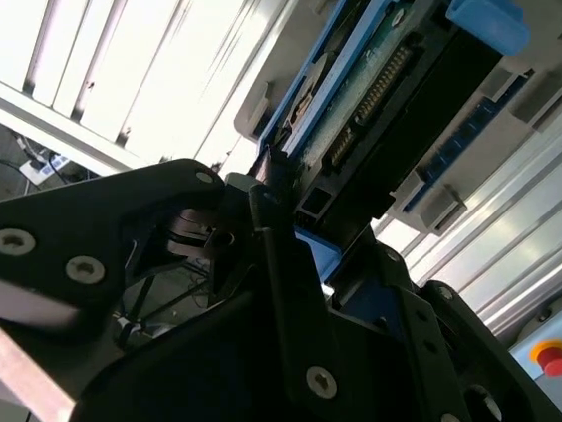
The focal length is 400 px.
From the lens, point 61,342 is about 2.5 in away.
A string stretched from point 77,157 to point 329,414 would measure 13.8 in.
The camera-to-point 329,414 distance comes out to 2.4 in.
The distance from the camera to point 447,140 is 12.5 in.
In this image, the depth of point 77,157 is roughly 13.6 in.
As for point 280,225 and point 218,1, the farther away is point 218,1.
